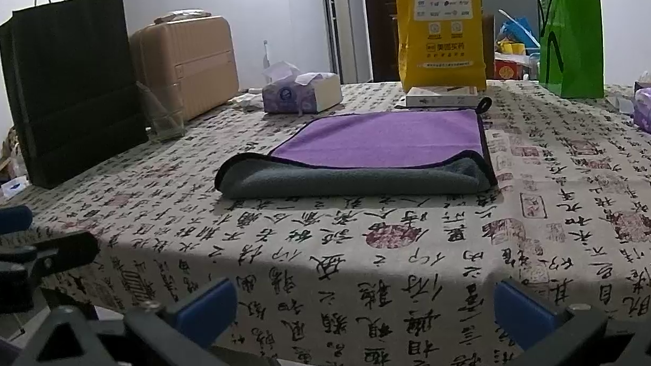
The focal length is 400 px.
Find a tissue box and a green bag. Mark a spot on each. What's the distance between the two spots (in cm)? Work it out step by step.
Tissue box: at (311, 92), depth ≈ 72.3 cm
Green bag: at (572, 20), depth ≈ 64.4 cm
Gap in the image plane ≈ 52.1 cm
Depth gap = 72.3 - 64.4 = 7.9 cm
Straight-line distance = √(gap in the image plane² + depth gap²) = √(52.1² + 7.9²) = 52.7 cm
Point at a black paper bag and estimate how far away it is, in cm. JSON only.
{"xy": [73, 100], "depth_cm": 55.5}
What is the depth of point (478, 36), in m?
0.755
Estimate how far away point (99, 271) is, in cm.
37.0
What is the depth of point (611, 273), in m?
0.233
